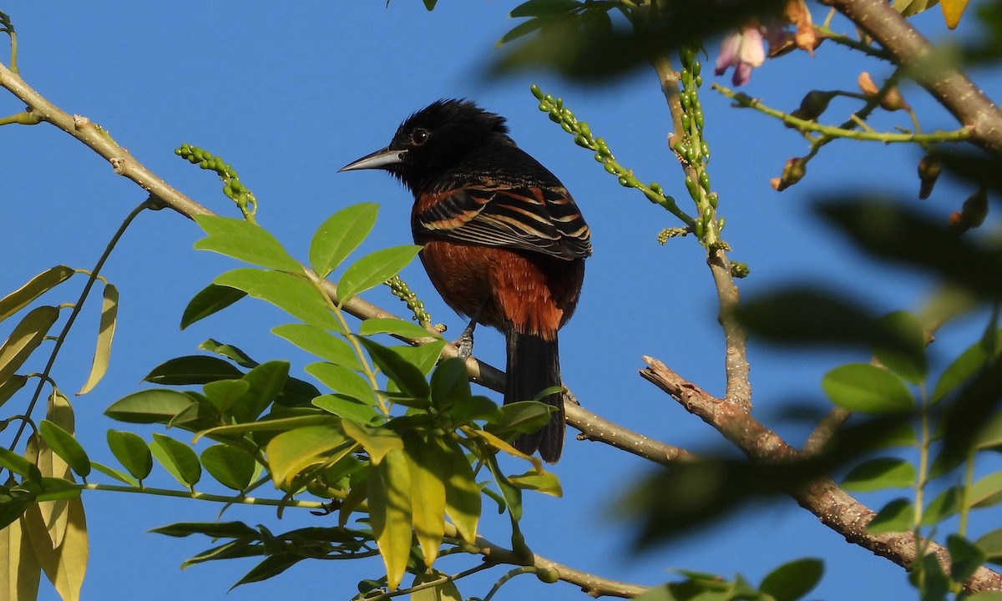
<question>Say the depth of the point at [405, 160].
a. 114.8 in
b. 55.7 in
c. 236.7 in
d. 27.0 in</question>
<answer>d</answer>
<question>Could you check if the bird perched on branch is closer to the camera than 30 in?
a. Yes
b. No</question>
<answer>a</answer>
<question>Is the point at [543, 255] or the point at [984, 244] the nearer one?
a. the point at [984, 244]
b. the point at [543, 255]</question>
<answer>a</answer>
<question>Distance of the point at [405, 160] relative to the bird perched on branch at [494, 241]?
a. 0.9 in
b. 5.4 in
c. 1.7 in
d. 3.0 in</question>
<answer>b</answer>
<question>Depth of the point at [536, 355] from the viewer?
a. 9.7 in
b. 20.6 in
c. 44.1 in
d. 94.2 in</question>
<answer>b</answer>
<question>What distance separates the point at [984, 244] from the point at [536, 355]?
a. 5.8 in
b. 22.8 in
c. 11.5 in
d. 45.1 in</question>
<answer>c</answer>
